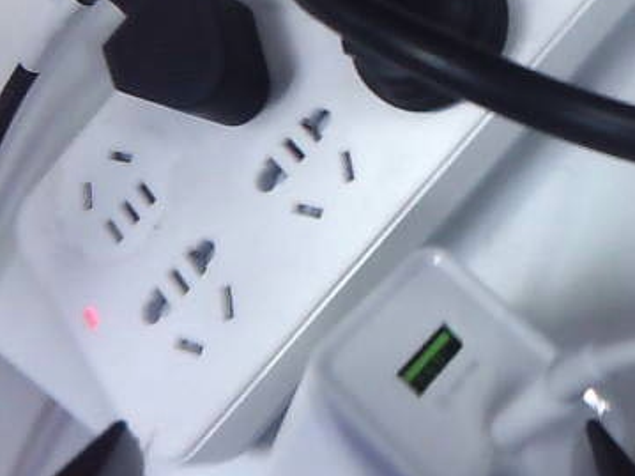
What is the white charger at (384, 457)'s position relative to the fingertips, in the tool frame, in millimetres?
right 2 / down 22 / forward 13
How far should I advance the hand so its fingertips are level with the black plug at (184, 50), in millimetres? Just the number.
108
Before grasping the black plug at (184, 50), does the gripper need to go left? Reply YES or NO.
YES
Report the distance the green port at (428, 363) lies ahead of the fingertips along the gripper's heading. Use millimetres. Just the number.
27
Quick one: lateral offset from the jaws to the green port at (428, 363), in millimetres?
right 8
